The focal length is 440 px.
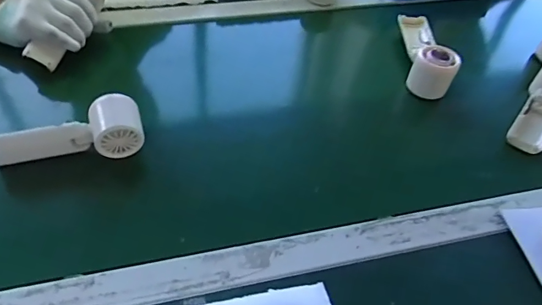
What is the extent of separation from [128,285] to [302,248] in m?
0.177

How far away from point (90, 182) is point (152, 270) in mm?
141

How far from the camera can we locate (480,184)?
22.16 inches

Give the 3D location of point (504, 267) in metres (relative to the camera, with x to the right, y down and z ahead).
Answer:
(0.240, 0.118, 0.463)

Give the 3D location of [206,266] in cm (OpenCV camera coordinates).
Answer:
(-6.4, 11.3, 43.2)

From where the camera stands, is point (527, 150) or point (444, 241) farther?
point (527, 150)

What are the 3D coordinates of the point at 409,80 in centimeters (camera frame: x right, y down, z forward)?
(20.0, -10.4, 64.9)

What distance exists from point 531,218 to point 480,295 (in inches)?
4.98

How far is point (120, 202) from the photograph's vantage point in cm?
49.5

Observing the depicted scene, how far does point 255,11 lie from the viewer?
749 millimetres

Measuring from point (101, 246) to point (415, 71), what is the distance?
47.3cm

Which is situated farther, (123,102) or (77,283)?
(123,102)

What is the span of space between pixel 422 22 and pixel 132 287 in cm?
58.7

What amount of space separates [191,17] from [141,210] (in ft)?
1.200

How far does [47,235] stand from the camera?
46.4 cm

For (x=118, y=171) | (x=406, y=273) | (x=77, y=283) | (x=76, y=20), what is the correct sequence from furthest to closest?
(x=76, y=20)
(x=118, y=171)
(x=406, y=273)
(x=77, y=283)

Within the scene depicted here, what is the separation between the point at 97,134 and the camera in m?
0.480

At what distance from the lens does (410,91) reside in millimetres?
658

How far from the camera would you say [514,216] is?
534 mm

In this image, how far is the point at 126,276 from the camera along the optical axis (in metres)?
0.416

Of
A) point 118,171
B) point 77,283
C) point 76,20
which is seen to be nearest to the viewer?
point 77,283

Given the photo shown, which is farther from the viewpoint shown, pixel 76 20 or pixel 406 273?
pixel 76 20

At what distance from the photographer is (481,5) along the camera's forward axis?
2.890ft
